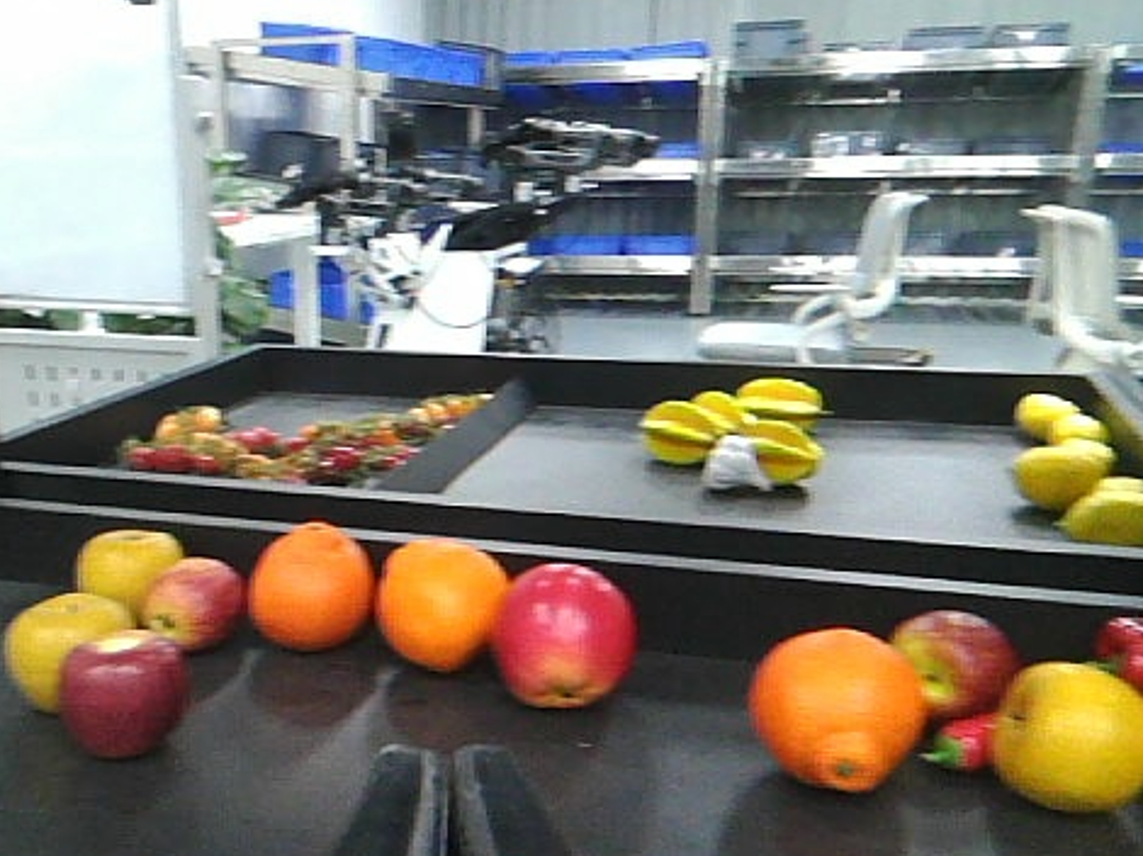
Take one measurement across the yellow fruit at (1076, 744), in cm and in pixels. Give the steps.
Physical span: about 8.0 cm
Endpoints: (1063, 810), (1092, 667)
Span in pixels = sqrt((1092 - 1063)^2 + (810 - 667)^2) = 146 px
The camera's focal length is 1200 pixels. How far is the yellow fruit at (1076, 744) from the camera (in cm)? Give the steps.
Distance from the camera = focal length * physical span / span in pixels = 1200 * 8.0 / 146 = 65.8 cm
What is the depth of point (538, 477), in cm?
137.2
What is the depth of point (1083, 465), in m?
1.187
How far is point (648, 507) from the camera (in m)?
1.252
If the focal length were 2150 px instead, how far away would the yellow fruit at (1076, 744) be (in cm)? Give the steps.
Distance from the camera = focal length * physical span / span in pixels = 2150 * 8.0 / 146 = 117.8 cm
